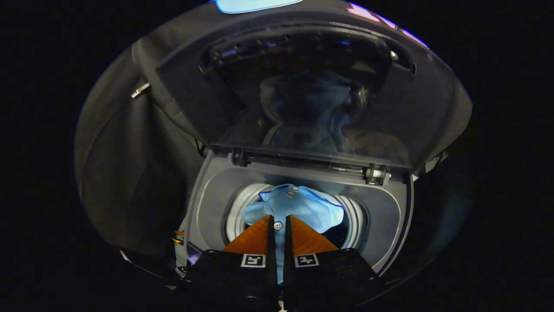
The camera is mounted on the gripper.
**I'm trying to tell which is farther from the camera, point (327, 245) or point (246, 232).**
Point (246, 232), it's more distant.

**Looking at this photo, what's the depth of point (317, 244)? Roughly is fine.**
Point (317, 244) sits about 0.08 m away.

**the depth at point (326, 245)? Roughly is fine.**
Looks like 0.08 m.

